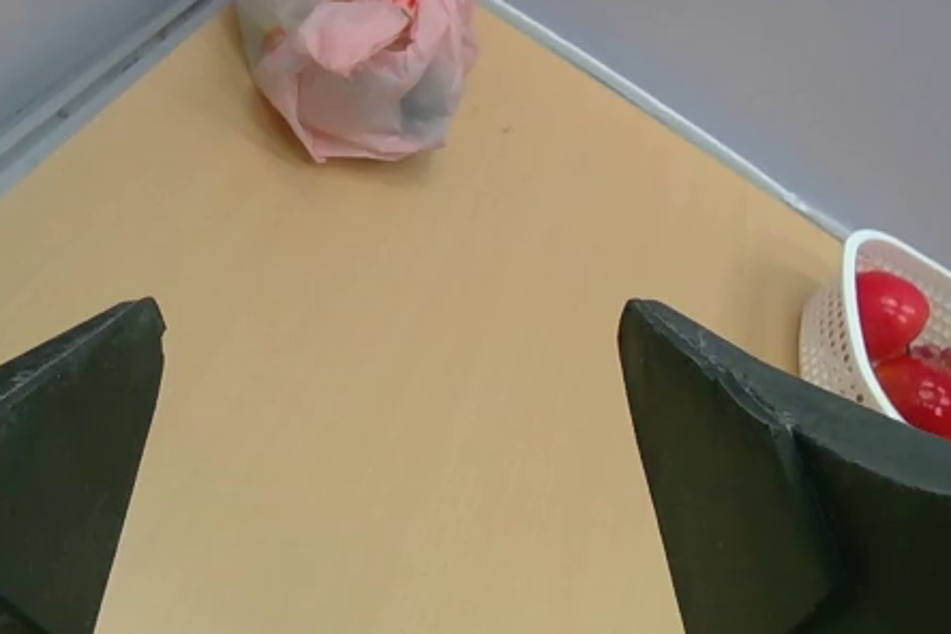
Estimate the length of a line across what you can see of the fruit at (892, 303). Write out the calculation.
Actual size ≈ 6.9 cm
Edges: (890, 273), (897, 354)
Size in the image = √((897 − 890)² + (354 − 273)²) = 81 px
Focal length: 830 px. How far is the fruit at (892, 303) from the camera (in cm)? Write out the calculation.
Depth = focal length × actual size ÷ size in the image = 830 × 6.9 ÷ 81 = 70.7 cm
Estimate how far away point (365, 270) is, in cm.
57.2
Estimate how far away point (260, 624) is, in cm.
40.8
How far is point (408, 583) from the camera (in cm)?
45.1
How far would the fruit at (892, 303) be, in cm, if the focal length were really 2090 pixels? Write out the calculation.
Depth = focal length × actual size ÷ size in the image = 2090 × 6.9 ÷ 81 = 178.0 cm
